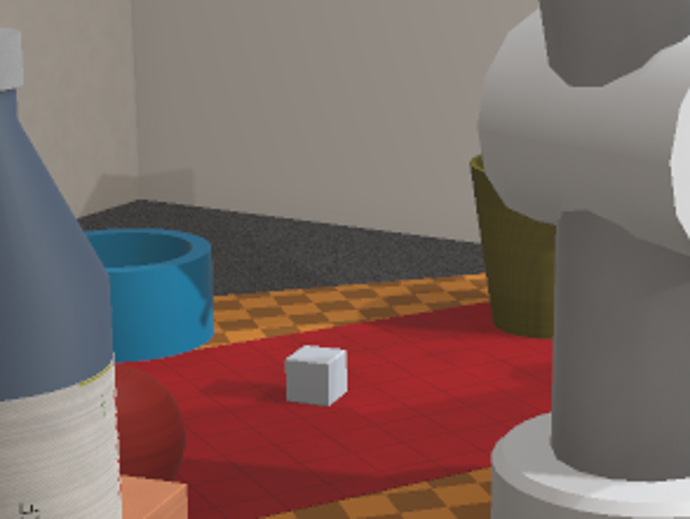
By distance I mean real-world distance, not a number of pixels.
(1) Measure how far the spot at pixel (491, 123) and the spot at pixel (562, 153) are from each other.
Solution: 3.5 centimetres.
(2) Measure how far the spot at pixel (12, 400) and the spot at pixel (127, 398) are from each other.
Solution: 22.8 centimetres.
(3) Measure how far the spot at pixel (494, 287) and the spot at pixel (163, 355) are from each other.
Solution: 18.2 centimetres.
